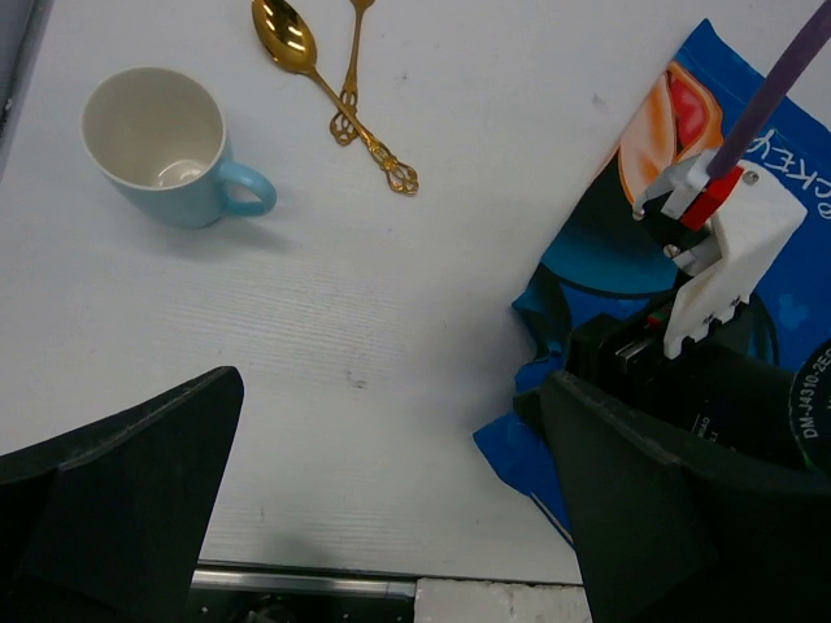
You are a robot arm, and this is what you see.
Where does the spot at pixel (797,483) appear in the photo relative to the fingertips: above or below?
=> below
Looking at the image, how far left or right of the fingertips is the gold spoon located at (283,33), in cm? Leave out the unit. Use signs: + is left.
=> 9.9
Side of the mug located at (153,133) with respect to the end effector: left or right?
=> left
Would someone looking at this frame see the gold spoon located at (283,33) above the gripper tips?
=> yes
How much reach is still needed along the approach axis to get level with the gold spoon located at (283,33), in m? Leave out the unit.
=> 0.358
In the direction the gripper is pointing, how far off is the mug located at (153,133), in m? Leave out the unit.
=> 0.238
